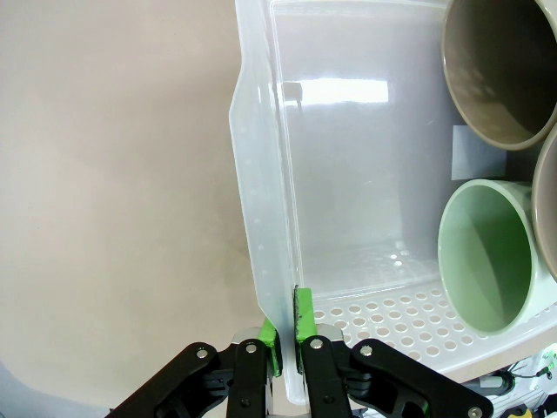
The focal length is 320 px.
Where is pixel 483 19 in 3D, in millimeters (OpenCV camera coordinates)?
(124, -117, 135)

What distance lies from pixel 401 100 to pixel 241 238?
137 millimetres

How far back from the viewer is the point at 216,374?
91 millimetres

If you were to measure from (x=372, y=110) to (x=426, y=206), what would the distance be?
7.8cm

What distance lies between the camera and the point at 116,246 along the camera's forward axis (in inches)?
8.18

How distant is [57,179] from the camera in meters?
0.191

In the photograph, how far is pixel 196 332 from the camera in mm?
231

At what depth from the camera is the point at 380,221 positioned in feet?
0.681

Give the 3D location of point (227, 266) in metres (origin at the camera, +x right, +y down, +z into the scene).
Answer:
(-0.034, 0.036, 0.211)

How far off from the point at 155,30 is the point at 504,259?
266mm

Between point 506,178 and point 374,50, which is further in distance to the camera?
point 506,178

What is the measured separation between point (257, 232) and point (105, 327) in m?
0.212

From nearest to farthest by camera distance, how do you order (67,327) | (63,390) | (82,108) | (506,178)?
(82,108), (506,178), (67,327), (63,390)

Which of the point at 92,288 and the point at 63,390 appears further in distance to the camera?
the point at 63,390

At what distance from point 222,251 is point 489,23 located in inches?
9.02

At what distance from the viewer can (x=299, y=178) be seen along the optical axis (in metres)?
0.195

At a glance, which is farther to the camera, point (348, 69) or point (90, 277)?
point (90, 277)

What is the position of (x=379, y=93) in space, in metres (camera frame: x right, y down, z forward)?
(0.063, -0.074, 0.180)

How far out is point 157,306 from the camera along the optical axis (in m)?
0.224

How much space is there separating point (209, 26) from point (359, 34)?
0.089 meters

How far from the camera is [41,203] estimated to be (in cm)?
19.7

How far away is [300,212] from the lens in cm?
20.2

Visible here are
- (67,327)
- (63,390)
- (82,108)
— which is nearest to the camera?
(82,108)
